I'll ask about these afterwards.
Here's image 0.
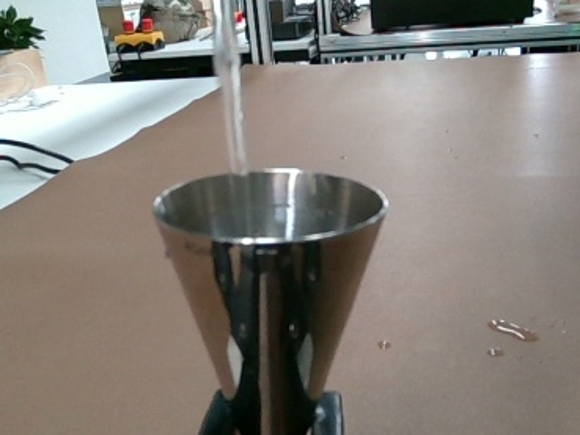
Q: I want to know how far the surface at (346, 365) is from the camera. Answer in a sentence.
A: The camera is 31.9 centimetres from the surface at (346, 365).
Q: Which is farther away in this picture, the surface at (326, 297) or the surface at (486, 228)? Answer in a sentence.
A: The more distant is the surface at (486, 228).
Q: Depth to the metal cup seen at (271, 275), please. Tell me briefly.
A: Around 10.1 centimetres.
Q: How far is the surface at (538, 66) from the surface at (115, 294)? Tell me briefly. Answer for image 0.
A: approx 92.7 centimetres
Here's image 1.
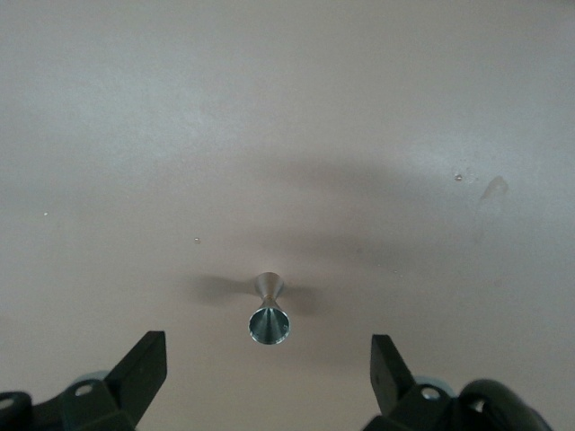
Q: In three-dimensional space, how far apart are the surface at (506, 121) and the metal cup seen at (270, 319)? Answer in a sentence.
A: That's roughly 41.9 centimetres.
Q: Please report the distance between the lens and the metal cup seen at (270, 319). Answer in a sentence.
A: It's roughly 41.1 centimetres from the lens.
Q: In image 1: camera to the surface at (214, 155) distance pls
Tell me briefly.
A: Depth: 46.7 centimetres.
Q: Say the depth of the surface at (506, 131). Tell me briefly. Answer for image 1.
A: Looks like 48.6 centimetres.
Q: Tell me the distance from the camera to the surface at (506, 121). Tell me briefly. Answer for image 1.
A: Approximately 48.3 centimetres.
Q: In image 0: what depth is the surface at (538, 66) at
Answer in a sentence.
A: It's roughly 107.8 centimetres from the lens.
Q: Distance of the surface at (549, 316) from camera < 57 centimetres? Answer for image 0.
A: yes
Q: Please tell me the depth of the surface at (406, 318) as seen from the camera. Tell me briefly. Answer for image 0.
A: Estimated at 35.5 centimetres.
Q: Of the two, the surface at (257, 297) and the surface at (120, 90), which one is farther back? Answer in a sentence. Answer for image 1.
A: The surface at (257, 297) is more distant.
